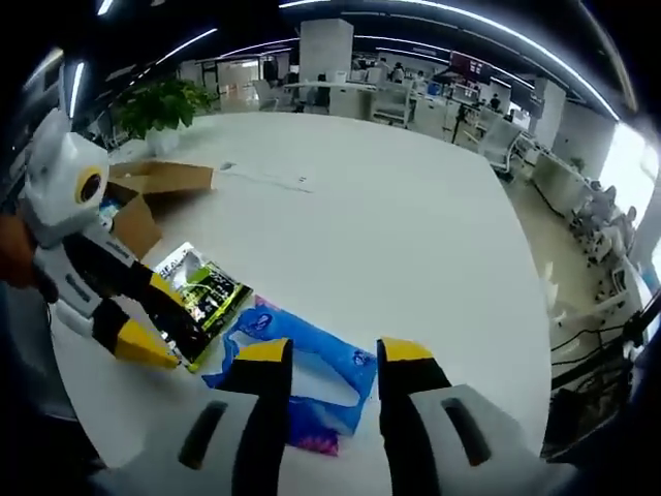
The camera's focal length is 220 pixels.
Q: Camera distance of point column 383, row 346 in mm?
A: Around 90 mm.
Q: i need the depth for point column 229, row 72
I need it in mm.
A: Around 4001 mm.
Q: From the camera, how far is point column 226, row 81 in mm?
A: Around 4154 mm.
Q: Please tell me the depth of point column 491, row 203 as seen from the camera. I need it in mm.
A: Around 403 mm.
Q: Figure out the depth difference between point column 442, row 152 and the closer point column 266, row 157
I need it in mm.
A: Around 108 mm.
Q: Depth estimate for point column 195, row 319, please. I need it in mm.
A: Around 198 mm.
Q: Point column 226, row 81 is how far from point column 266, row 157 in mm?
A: Around 6197 mm.
